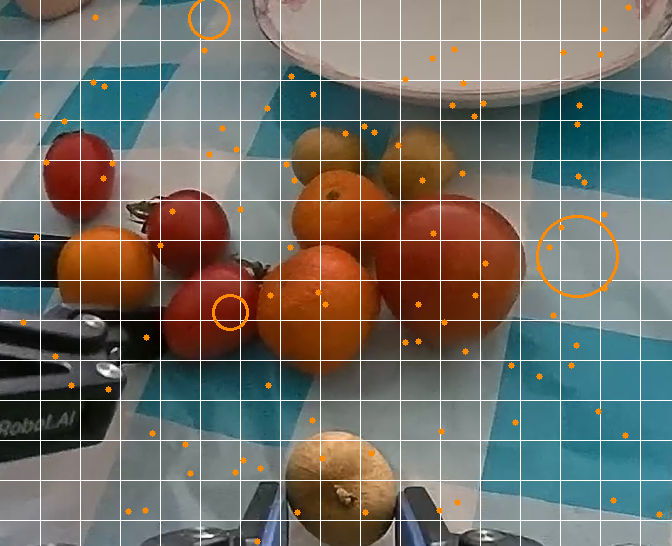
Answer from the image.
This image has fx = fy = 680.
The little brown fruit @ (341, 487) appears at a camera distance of 0.14 metres.
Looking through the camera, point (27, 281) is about 0.22 metres away.
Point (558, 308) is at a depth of 0.20 metres.
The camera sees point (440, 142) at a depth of 0.23 metres.
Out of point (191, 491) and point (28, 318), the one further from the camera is point (191, 491).
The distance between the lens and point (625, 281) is 0.21 metres.
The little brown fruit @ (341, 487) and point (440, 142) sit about 0.13 metres from each other.
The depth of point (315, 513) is 0.14 metres.
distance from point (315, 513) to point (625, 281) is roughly 0.13 metres
